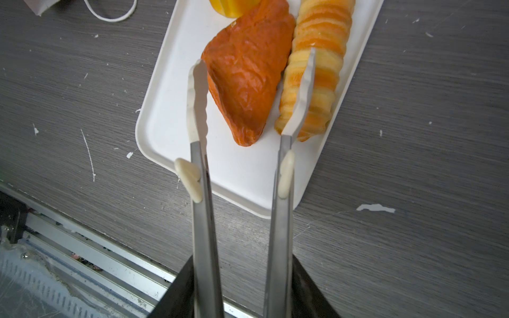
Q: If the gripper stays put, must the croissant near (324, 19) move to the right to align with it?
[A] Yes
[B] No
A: [B] No
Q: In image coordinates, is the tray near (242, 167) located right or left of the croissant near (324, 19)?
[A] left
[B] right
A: [A] left
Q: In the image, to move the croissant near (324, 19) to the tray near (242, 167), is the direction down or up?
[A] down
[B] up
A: [A] down
